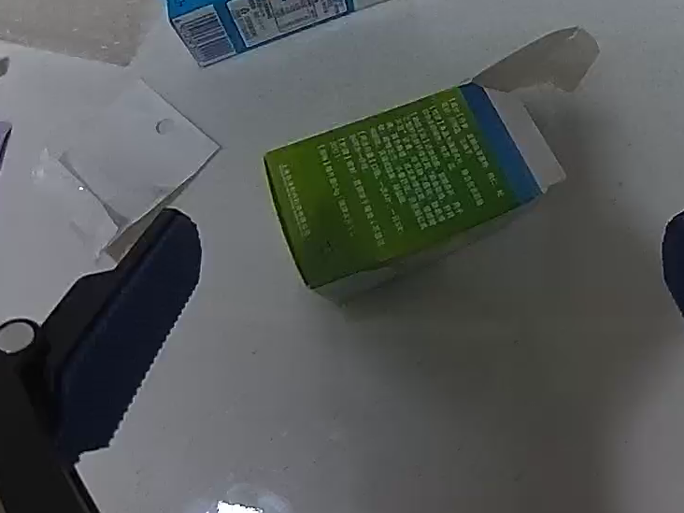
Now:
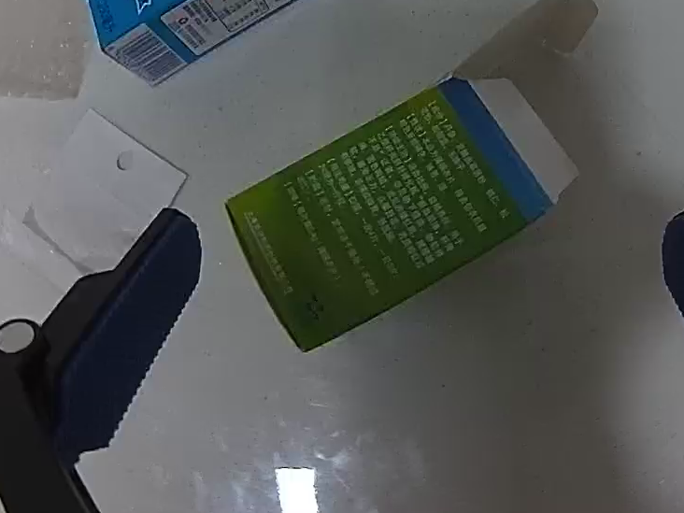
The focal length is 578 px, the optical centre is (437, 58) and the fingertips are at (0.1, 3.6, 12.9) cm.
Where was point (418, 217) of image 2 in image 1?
[427, 187]
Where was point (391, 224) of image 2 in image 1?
[404, 190]
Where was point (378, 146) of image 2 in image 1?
[402, 126]
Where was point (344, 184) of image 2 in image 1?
[369, 153]
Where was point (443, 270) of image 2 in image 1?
[443, 233]
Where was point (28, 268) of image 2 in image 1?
[53, 202]
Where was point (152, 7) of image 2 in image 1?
out of view
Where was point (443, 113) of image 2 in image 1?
[459, 108]
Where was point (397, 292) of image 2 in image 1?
[401, 247]
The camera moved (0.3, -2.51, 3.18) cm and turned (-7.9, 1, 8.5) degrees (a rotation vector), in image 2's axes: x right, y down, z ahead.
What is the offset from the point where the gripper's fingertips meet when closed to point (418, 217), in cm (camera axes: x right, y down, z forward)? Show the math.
In image 1: (427, 187)
Lens distortion: small
With the camera's turn undone = (427, 187) rotated by (7.9, -1, -8.5) degrees = (430, 106)
Shift in y = 106 − 217 = -111 px
Pixels from centre = 106 − 58 = 48 px
Depth = (focal length × move down − pixels from centre × move ahead) / shift = (578 × (-2.51) − 48 × 3.18) / (-111) = (-1450.78 − 152.64) / (-111) = -1603.42 / (-111) = 14.4 cm
Right of the camera = (x − centre x) × depth / focal length = (418 − 437) × 14.4 / 578 = -0.5 cm
Down from the camera = (y − centre y) × depth / focal length = (217 − 58) × 14.4 / 578 = 4.0 cm
From the fingertips = (right, down, depth) − fingertips = (-0.5, 4.0, 14.4) − (0.1, 3.6, 12.9) = (-0.6, 0.4, 1.5) cm
Between the fingers? maybe
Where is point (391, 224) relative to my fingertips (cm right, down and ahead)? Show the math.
In image 1: (404, 190)
Lens distortion: small
With the camera's turn undone = (404, 190) rotated by (7.9, -1, -8.5) degrees = (408, 113)
Shift in y = 113 − 224 = -111 px
Pixels from centre = 113 − 58 = 55 px
Depth = (focal length × move down − pixels from centre × move ahead) / shift = (578 × (-2.51) − 55 × 3.18) / (-111) = (-1450.78 − 174.9) / (-111) = -1625.68 / (-111) = 14.6 cm
Right of the camera = (x − centre x) × depth / focal length = (391 − 437) × 14.6 / 578 = -1.2 cm
Down from the camera = (y − centre y) × depth / focal length = (224 − 58) × 14.6 / 578 = 4.2 cm
From the fingertips = (right, down, depth) − fingertips = (-1.2, 4.2, 14.6) − (0.1, 3.6, 12.9) = (-1.3, 0.6, 1.7) cm
Between the fingers? maybe
